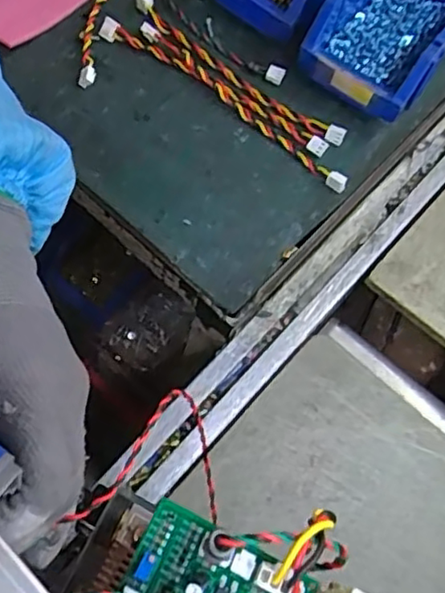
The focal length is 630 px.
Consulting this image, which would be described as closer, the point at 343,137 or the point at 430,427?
the point at 430,427

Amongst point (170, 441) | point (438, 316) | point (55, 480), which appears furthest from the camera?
point (438, 316)

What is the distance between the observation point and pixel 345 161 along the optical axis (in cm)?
54.5

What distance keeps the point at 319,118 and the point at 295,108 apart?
0.023m

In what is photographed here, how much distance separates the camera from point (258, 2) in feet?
1.852

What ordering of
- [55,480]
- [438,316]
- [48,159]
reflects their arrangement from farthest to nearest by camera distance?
1. [438,316]
2. [48,159]
3. [55,480]

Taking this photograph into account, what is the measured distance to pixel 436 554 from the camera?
1.451ft

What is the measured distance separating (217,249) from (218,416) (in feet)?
0.427

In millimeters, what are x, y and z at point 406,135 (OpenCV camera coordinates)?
(160, -142, 563)

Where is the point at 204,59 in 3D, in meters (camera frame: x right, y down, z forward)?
(-0.017, -0.216, 0.564)

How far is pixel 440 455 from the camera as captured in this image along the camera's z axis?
47.7cm

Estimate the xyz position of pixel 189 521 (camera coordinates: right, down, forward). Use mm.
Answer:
(-14, 92, 261)

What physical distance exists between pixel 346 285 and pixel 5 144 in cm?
32.4

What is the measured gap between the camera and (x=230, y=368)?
489 millimetres

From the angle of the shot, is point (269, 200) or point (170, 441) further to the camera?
point (269, 200)

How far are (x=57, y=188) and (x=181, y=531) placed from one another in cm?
17.4

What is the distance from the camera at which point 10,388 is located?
0.793 ft

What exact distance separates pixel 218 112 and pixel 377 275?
196 millimetres

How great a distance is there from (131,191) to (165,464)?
21.7 centimetres

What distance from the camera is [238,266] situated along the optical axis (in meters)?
0.499

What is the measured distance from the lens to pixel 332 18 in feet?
1.807

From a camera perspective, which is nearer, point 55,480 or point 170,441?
point 55,480

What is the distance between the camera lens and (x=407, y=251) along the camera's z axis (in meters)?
0.545
